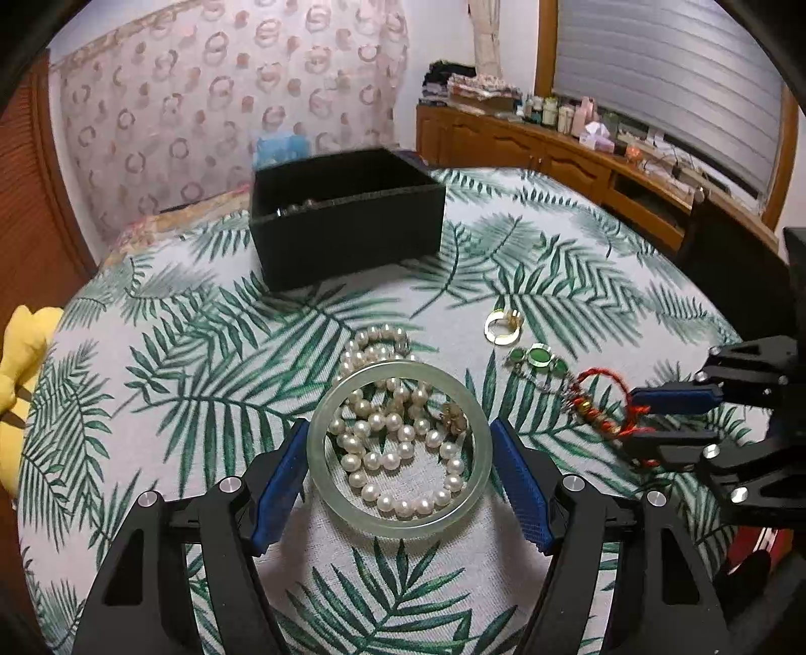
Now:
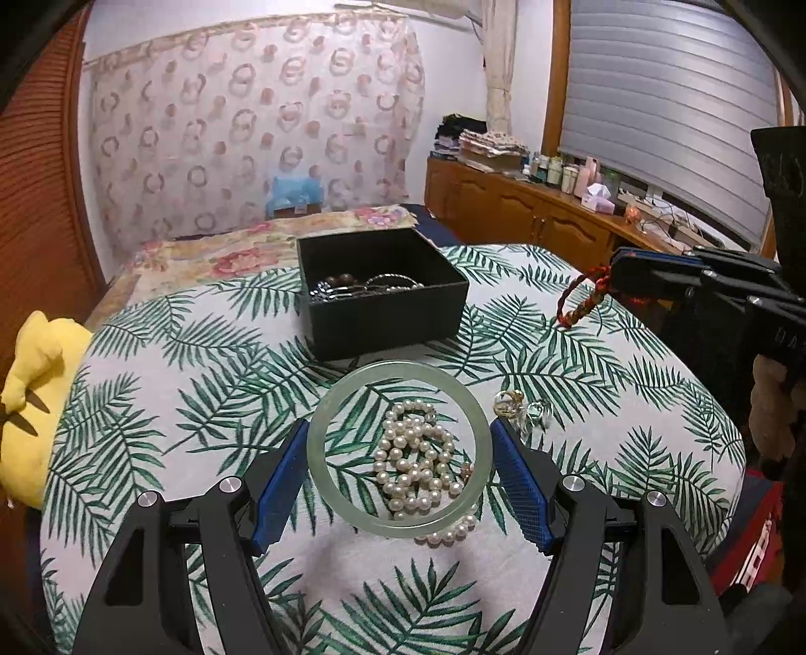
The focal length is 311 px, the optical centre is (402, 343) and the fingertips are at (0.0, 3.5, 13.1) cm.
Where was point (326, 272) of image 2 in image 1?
[287, 200]
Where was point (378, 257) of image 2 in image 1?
[347, 180]
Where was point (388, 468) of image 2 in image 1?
[345, 414]
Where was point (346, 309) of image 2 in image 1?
[299, 224]
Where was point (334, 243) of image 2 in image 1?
[295, 170]
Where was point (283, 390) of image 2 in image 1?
[232, 331]
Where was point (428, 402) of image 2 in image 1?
[399, 329]
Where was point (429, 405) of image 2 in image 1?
[400, 332]
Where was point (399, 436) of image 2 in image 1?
[359, 372]
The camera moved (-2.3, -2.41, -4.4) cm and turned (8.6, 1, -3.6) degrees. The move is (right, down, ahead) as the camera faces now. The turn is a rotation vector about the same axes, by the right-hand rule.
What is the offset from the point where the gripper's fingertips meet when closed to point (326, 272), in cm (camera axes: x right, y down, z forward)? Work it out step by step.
Match in image 1: (287, 200)
Lens distortion: too large to triangulate
Depth by eye ≈ 31.5 cm
Right of the camera ≈ -8.0 cm
Down from the camera ≈ -7.5 cm
Offset = (right, down, depth) − fingertips = (-8.0, -7.5, 31.5) − (0.0, 3.5, 13.1) = (-8.0, -11.0, 18.4) cm
Between the fingers? no
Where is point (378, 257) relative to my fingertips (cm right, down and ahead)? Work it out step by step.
Match in image 1: (347, 180)
Lens distortion: too large to triangulate
Depth by eye ≈ 32.8 cm
Right of the camera ≈ -2.7 cm
Down from the camera ≈ -9.3 cm
Offset = (right, down, depth) − fingertips = (-2.7, -9.3, 32.8) − (0.0, 3.5, 13.1) = (-2.7, -12.8, 19.7) cm
Between the fingers? no
